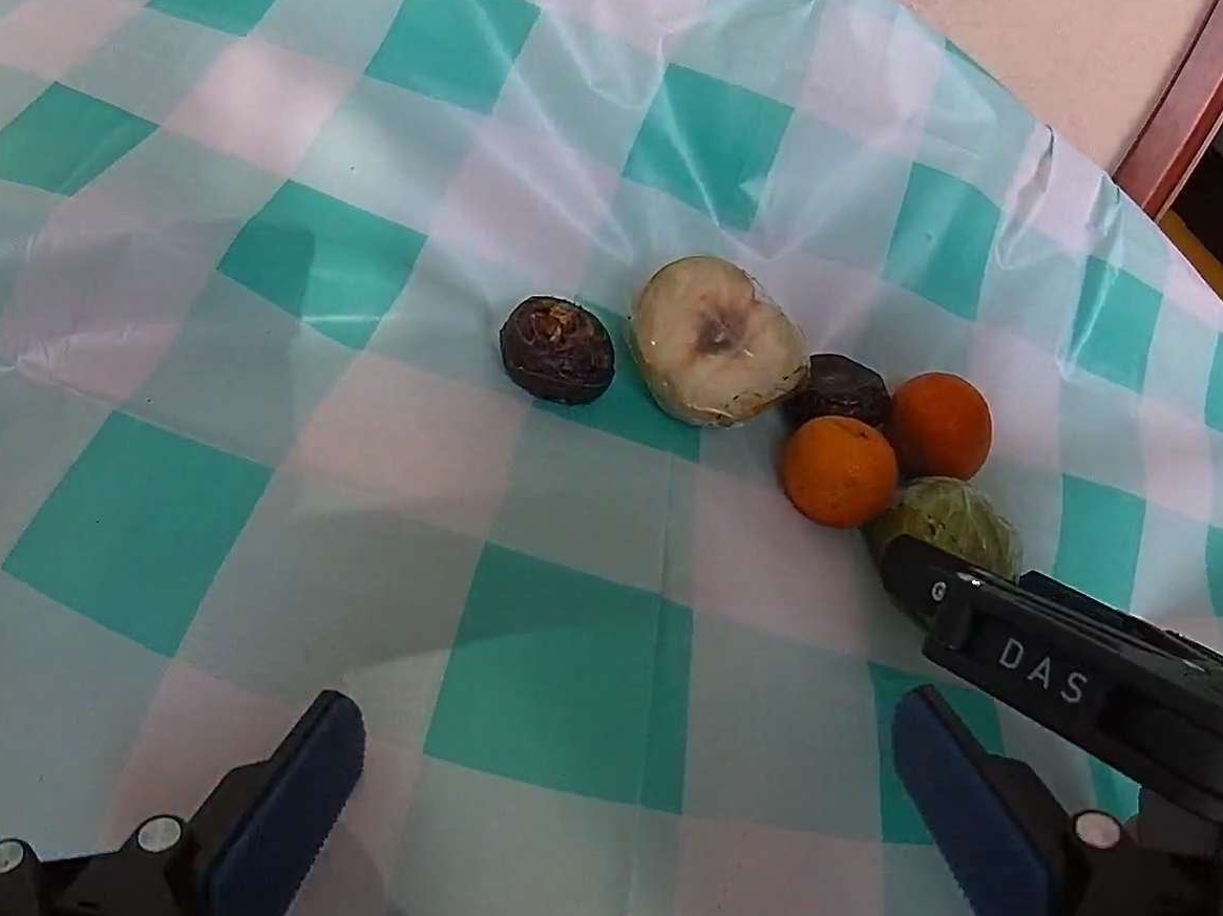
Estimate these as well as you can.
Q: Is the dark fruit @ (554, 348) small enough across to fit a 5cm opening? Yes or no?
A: yes
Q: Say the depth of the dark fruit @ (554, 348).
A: That's 8in.
